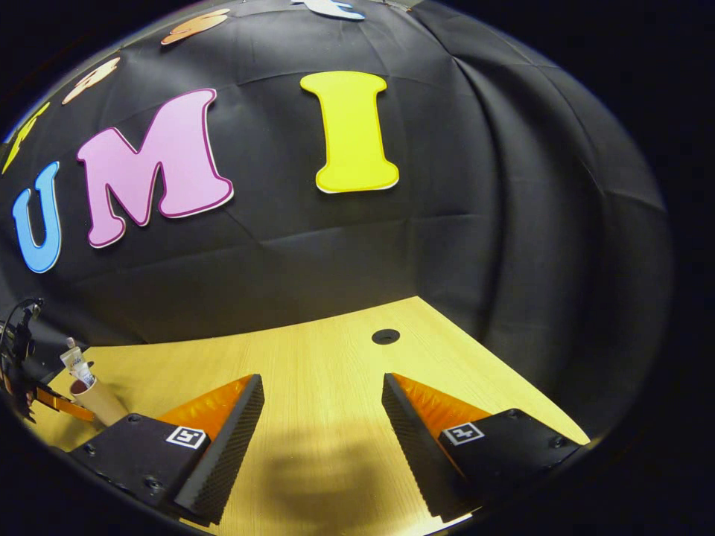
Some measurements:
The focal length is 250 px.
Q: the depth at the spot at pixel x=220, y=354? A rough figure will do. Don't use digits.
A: forty-one centimetres
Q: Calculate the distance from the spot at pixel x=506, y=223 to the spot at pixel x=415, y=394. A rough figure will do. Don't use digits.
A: fifty-four centimetres
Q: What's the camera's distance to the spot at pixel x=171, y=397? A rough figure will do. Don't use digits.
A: twenty-six centimetres
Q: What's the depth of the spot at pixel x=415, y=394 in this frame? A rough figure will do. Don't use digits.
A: eleven centimetres
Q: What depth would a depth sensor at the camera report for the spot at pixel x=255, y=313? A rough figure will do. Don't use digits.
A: forty-eight centimetres
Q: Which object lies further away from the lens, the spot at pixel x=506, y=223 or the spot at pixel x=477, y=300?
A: the spot at pixel x=477, y=300
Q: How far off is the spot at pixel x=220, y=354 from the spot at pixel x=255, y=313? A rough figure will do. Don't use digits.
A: thirteen centimetres
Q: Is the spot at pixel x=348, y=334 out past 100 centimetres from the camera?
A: no
